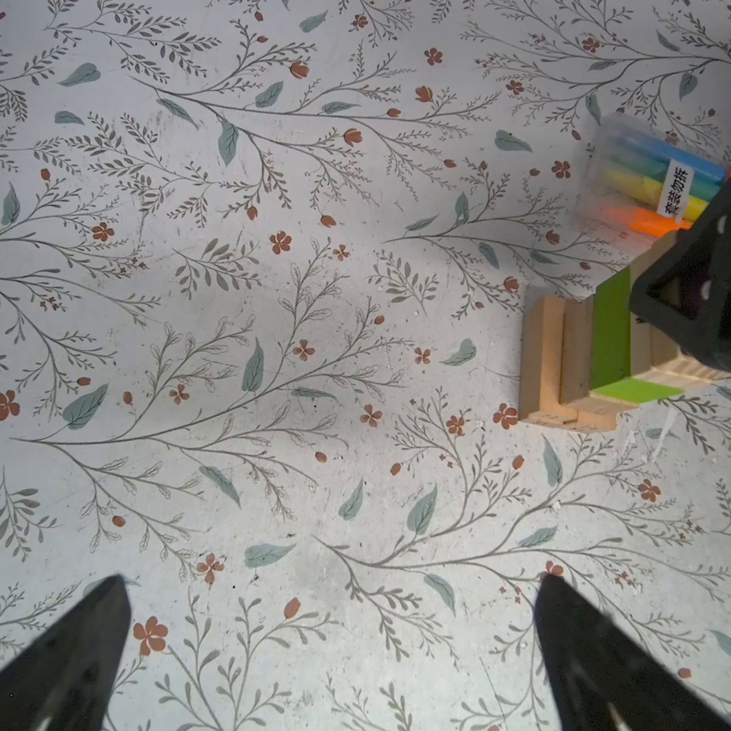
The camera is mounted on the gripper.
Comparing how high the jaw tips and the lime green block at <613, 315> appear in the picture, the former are lower.
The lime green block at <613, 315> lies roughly 21.1 centimeters from the fingertips.
